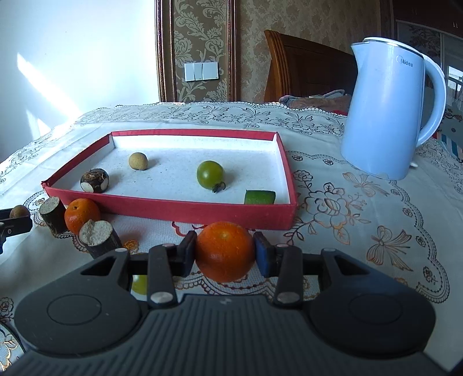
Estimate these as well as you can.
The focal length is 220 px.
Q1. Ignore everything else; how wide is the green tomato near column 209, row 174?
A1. roughly 0.032 metres

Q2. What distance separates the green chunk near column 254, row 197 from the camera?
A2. roughly 0.203 metres

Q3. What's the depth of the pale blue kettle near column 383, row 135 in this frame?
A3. roughly 0.270 metres

